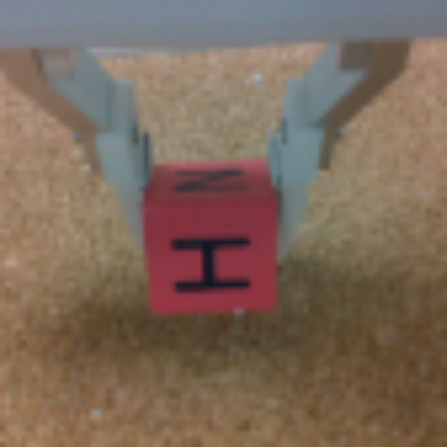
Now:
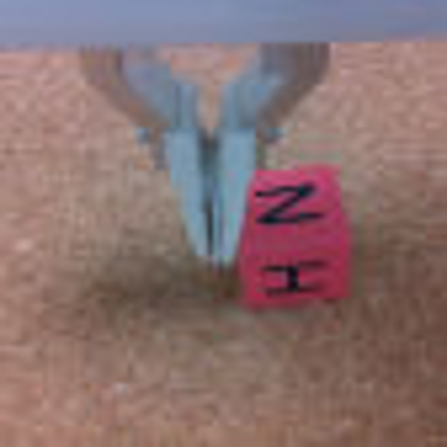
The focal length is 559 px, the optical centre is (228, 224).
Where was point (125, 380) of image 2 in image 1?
[102, 407]
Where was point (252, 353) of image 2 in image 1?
[243, 386]
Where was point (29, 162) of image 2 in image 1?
[29, 182]
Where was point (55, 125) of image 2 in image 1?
[60, 149]
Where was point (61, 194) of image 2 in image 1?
[57, 214]
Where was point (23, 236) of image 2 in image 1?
[13, 254]
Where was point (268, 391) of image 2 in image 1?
[258, 427]
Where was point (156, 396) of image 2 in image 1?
[135, 426]
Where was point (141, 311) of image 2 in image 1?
[125, 335]
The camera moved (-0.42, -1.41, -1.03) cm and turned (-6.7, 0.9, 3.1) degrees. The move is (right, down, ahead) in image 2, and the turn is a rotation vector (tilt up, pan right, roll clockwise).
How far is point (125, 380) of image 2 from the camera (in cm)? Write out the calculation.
Match in image 1: (102, 407)
Lens distortion: small
With the camera's turn undone = (102, 407) rotated by (6.7, -0.9, -3.1) degrees = (105, 344)
Disparity in y = 344 − 380 = -36 px
Pixels from centre = 344 − 224 = 120 px
Depth = (focal length × move down − pixels from centre × move ahead) ÷ disparity = (559 × (-1.41) − 120 × (-1.03)) ÷ (-36) = (-788.19 − (-123.6)) ÷ (-36) = -664.59 ÷ (-36) = 18.5 cm
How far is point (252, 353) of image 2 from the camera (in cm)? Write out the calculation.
Match in image 1: (243, 386)
Lens distortion: small
With the camera's turn undone = (243, 386) rotated by (6.7, -0.9, -3.1) degrees = (241, 316)
Disparity in y = 316 − 353 = -37 px
Pixels from centre = 316 − 224 = 92 px
Depth = (focal length × move down − pixels from centre × move ahead) ÷ disparity = (559 × (-1.41) − 92 × (-1.03)) ÷ (-37) = (-788.19 − (-94.76)) ÷ (-37) = -693.43 ÷ (-37) = 18.7 cm
